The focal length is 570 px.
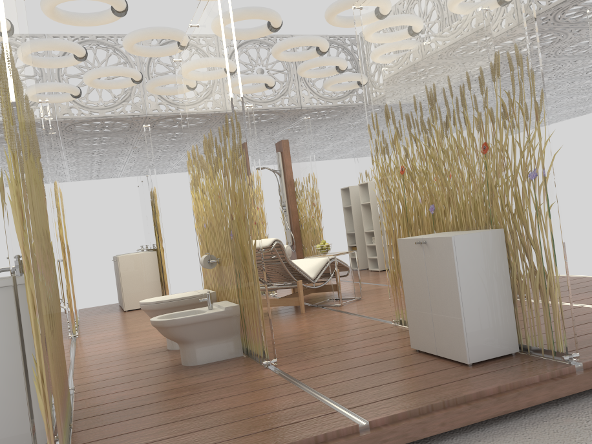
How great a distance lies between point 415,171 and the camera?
13.3 ft

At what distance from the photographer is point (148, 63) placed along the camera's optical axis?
8.57 meters

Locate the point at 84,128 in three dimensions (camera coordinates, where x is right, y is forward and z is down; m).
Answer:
(-3.22, 8.80, -1.43)

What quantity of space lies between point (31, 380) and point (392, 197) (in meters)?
2.96

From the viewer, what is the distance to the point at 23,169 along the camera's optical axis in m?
2.08

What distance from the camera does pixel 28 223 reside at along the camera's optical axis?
207 centimetres

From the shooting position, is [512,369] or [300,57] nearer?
[512,369]

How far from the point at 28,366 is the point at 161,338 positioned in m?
3.44

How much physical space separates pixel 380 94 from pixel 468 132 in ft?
3.59

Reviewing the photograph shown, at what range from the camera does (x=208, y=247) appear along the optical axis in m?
4.95

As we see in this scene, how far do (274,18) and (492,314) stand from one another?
391 centimetres

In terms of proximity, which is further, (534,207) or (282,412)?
(534,207)

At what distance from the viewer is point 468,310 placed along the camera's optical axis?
315 cm

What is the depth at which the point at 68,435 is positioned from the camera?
2.62m

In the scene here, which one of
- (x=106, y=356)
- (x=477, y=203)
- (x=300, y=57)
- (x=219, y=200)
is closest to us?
(x=477, y=203)

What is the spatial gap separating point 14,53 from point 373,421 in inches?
84.2

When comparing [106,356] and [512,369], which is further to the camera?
[106,356]

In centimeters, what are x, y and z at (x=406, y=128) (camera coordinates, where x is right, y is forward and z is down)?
(79, 410, -67)

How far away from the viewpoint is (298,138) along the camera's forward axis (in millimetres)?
9440

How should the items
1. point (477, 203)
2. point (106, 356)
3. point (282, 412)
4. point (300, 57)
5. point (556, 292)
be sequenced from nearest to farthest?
1. point (282, 412)
2. point (556, 292)
3. point (477, 203)
4. point (106, 356)
5. point (300, 57)

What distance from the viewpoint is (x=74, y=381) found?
160 inches

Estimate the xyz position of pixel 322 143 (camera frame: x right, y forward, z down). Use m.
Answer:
(0.64, 13.64, -1.87)

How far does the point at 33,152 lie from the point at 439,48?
97.1 inches
